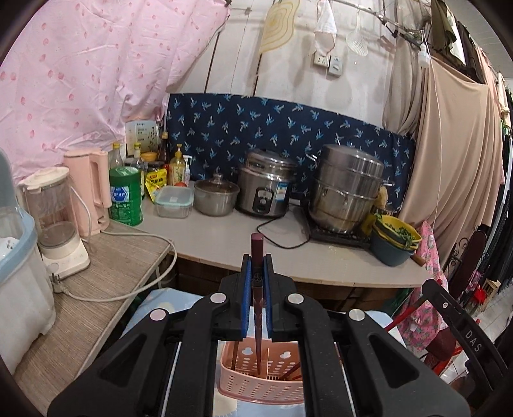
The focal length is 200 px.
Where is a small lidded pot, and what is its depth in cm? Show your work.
Position in the image: (215, 196)
Edges: (194, 188), (235, 201)
Apparent span = √((235 − 194)² + (201 − 188)²) = 43 px
Real span ≈ 17.4 cm
Distance = focal length × real span / apparent span = 200 × 17.4 / 43 = 80.9 cm
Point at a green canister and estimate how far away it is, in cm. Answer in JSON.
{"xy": [126, 197], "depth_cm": 52.0}
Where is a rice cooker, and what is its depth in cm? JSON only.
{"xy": [266, 186], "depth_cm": 76.3}
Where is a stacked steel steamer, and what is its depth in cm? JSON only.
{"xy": [346, 189], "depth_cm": 65.1}
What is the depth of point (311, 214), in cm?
79.4
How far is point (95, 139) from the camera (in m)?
0.503
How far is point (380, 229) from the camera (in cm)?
66.5
